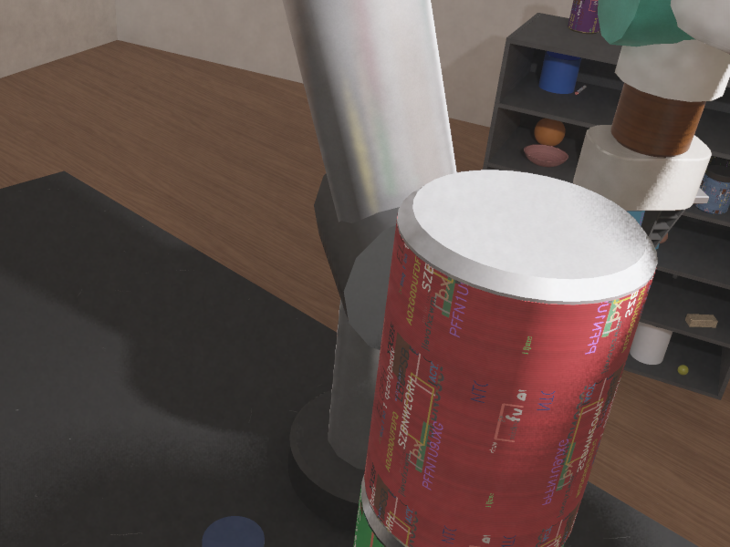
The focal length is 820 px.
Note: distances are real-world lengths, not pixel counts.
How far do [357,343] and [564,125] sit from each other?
1799mm

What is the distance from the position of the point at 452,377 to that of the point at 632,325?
0.051 meters

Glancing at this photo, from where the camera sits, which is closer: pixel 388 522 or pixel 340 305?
pixel 388 522

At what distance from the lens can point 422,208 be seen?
231 millimetres

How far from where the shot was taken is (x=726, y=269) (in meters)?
1.932

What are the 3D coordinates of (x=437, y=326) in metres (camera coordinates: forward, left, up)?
(0.218, -0.019, -0.014)

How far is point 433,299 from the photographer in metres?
0.216

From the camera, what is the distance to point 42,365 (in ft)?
2.191

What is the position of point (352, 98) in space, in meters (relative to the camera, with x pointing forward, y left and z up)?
(0.409, 0.006, 0.088)

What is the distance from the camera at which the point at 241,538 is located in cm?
39.7

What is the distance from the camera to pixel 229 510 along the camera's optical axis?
55.6cm

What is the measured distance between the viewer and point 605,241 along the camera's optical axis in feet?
0.734

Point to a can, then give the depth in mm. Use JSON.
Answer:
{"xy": [500, 356], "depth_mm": 212}

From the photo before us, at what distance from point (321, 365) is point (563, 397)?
493 mm

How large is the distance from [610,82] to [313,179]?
115.8 cm

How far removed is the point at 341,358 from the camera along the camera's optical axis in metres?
0.526

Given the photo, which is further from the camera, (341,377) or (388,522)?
(341,377)

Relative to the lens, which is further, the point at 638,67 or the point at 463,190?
the point at 638,67
